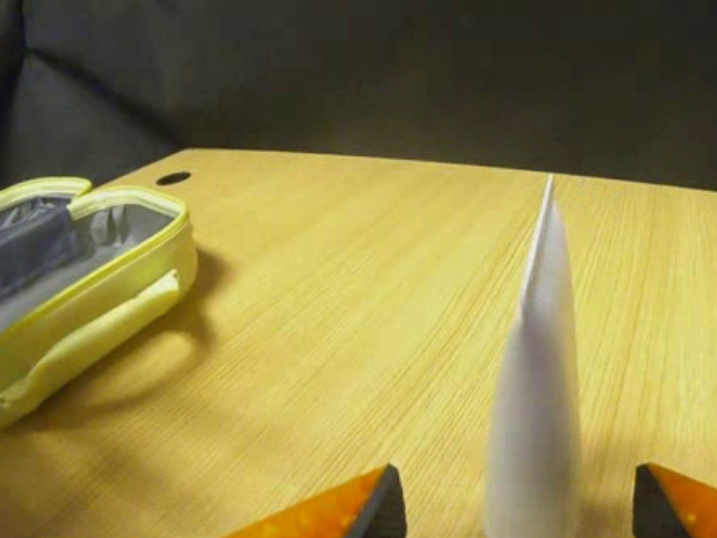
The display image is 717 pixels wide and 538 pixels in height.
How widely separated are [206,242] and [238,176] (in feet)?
0.62

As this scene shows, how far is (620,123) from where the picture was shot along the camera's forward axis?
17.37 inches

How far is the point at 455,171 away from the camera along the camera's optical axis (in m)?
0.56

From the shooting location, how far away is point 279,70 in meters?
0.61

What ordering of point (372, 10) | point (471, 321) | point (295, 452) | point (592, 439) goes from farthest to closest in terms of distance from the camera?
1. point (372, 10)
2. point (471, 321)
3. point (295, 452)
4. point (592, 439)

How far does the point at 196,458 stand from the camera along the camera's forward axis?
0.867 feet

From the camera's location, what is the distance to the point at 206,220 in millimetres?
557

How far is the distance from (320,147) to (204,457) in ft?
1.66

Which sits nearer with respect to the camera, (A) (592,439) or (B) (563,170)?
(A) (592,439)

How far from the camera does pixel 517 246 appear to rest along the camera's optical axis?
0.40 meters

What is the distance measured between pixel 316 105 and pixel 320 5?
0.479 feet

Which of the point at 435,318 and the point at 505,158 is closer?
the point at 435,318

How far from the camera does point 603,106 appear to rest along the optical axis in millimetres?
439

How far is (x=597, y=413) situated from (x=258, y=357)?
8.33 inches

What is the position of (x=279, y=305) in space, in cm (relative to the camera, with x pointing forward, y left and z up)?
(38.7, 6.0, -3.1)

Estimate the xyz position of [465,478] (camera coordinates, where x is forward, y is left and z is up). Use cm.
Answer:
(22.5, -4.4, -11.3)

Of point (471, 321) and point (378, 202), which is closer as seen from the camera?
point (471, 321)

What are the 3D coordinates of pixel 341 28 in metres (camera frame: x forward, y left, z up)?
(0.529, 0.036, 0.299)

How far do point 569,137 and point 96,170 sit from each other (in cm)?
79.2

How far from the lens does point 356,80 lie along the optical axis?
22.48 inches

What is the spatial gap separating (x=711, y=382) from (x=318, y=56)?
0.55 meters

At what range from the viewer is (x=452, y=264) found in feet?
1.30

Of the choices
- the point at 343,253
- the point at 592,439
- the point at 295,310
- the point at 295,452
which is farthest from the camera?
the point at 343,253
